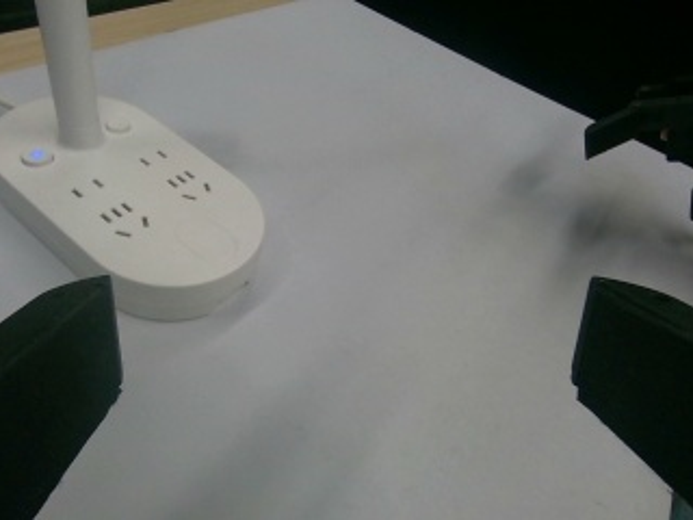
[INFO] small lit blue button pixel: <35, 159>
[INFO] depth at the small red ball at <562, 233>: No small red ball in this image.
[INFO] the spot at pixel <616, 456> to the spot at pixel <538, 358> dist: 0.06 m.
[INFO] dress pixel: Dress not visible.
